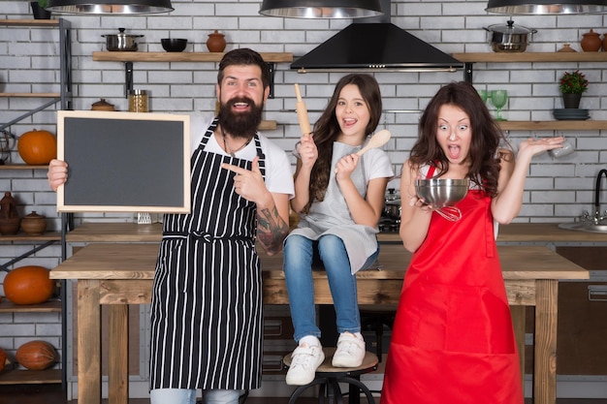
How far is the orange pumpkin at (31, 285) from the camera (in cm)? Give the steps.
Edge pixels: (3, 285), (54, 285)
Real size ≈ 31.2 cm
Apparent size = 54 - 3 = 51 px
Focal length ≈ 910 px
Depth = focal length × real size / apparent size = 910 × 31.2 / 51 = 556.7 cm
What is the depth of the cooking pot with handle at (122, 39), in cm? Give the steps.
Edge pixels: (101, 36), (143, 36)
Real size ≈ 26.3 cm
Apparent size = 143 - 101 = 42 px
Depth = focal length × real size / apparent size = 910 × 26.3 / 42 = 569.8 cm
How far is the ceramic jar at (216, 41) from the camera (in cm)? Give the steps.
Edge pixels: (216, 30), (216, 52)
Real size ≈ 14.2 cm
Apparent size = 52 - 30 = 22 px
Depth = focal length × real size / apparent size = 910 × 14.2 / 22 = 587.4 cm
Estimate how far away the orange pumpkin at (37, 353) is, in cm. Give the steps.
Edge pixels: (15, 355), (58, 356)
Real size ≈ 27.3 cm
Apparent size = √((58 - 15)² + (356 - 355)²) = 43 px
Depth = focal length × real size / apparent size = 910 × 27.3 / 43 = 577.7 cm
